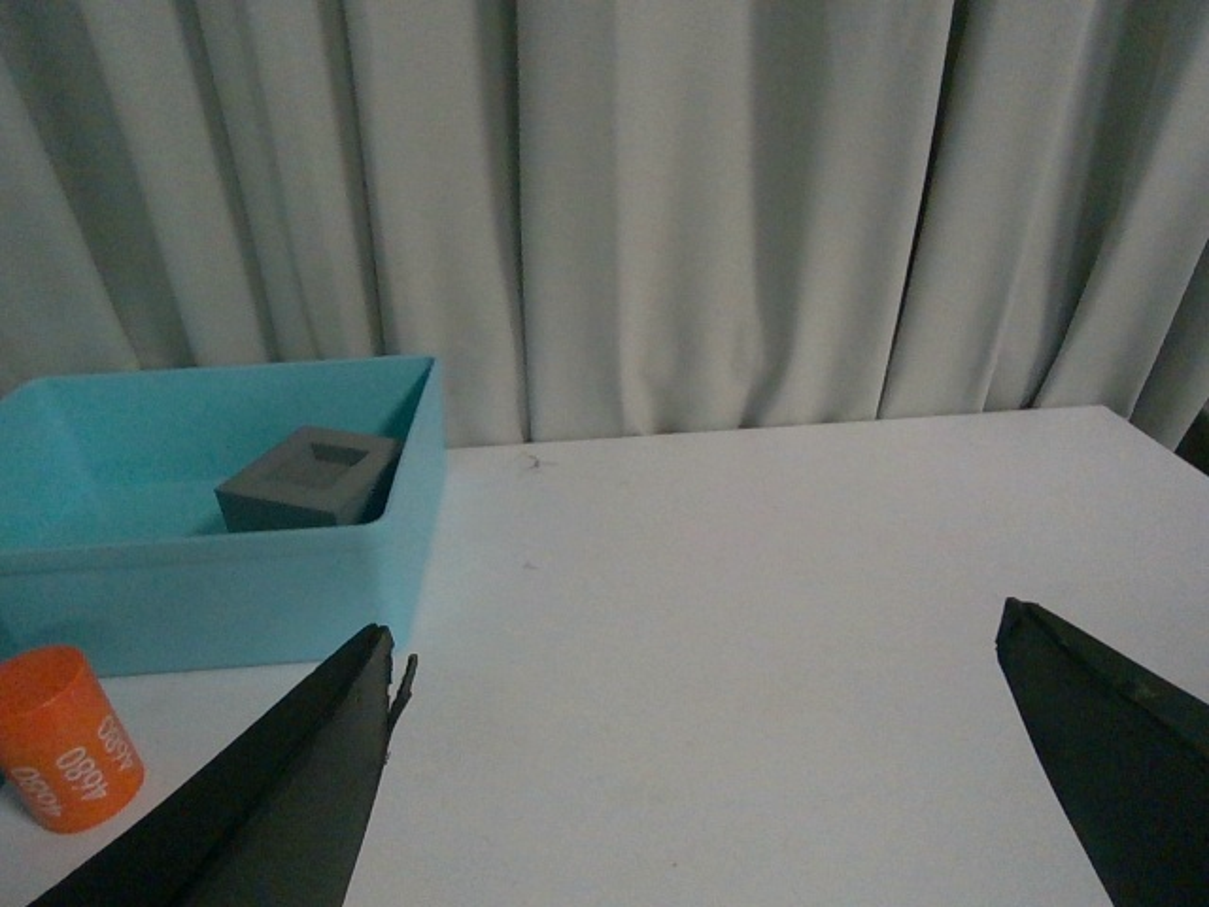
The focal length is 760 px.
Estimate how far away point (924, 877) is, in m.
0.34
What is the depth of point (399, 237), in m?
0.56
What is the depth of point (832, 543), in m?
0.55
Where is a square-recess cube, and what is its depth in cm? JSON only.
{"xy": [325, 477], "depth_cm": 49.6}
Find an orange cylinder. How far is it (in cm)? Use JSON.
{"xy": [72, 766], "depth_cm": 34.8}
